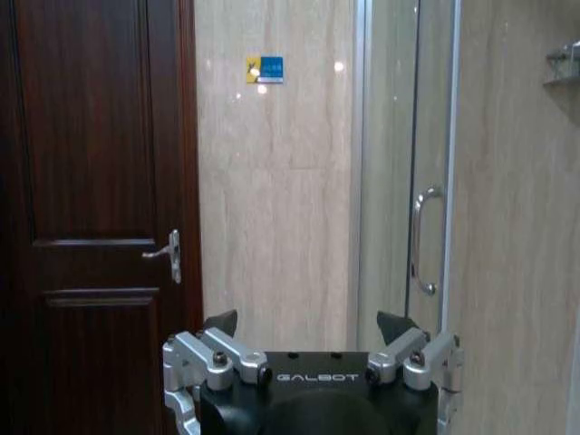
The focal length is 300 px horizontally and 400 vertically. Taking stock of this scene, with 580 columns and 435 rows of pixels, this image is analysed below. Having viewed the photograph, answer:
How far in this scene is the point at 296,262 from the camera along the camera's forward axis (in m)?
1.004

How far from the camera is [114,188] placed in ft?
3.387

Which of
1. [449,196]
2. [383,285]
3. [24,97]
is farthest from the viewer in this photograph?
[24,97]

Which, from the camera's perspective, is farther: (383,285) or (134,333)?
(134,333)

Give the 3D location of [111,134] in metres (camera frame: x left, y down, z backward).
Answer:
(0.639, -0.230, -1.015)

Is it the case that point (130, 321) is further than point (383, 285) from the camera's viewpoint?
Yes

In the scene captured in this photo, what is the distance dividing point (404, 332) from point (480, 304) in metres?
1.146

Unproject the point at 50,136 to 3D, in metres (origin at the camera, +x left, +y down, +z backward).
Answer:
(0.842, -0.222, -1.001)

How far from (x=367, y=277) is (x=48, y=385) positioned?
121.2 centimetres

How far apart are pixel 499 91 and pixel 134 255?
137.0 centimetres

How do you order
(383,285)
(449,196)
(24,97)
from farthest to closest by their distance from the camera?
1. (24,97)
2. (383,285)
3. (449,196)

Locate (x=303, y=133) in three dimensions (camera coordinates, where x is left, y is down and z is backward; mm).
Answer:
(-33, -219, -966)

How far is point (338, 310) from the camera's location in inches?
40.63

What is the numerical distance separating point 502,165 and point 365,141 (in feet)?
1.714

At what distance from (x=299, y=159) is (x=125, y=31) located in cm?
67.9

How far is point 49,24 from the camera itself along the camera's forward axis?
0.968 m

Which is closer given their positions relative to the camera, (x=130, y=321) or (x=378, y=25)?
(x=378, y=25)

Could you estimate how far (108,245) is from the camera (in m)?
1.049

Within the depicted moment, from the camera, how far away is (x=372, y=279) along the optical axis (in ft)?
3.117

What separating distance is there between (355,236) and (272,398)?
2.937ft

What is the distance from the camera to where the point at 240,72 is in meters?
0.936

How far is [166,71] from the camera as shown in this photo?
3.295 ft

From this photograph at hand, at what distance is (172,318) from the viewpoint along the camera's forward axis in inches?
42.90
